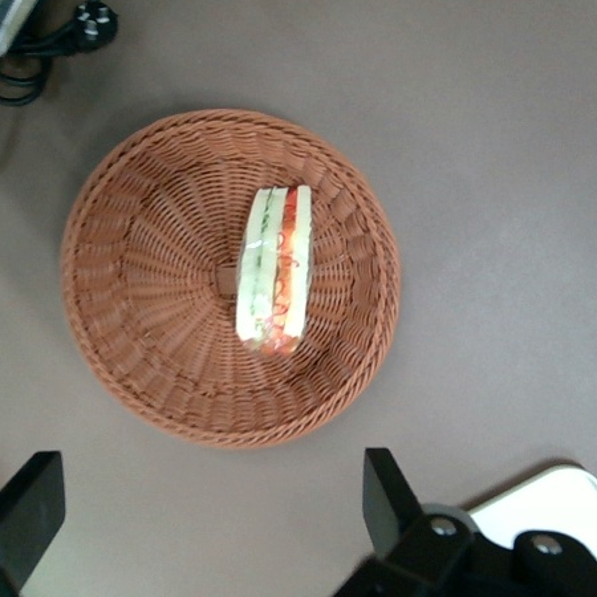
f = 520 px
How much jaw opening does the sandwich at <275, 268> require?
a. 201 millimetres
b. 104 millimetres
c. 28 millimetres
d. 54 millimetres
d

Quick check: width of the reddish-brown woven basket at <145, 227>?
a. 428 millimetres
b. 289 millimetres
b

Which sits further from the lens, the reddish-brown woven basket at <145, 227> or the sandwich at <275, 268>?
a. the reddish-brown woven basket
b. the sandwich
a

